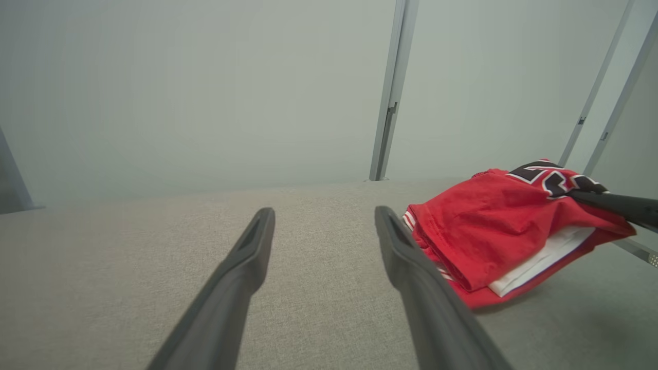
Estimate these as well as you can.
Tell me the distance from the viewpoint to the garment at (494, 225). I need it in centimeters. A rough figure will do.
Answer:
Estimated at 27 cm.
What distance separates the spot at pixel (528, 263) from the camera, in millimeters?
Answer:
Looks like 245 mm.
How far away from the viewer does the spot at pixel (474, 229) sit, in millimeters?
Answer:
Its depth is about 275 mm.
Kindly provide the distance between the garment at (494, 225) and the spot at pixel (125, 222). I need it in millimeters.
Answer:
It's about 463 mm.
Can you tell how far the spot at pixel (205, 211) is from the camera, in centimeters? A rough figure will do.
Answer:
It's about 38 cm away.
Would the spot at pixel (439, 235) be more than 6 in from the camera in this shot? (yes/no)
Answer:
yes
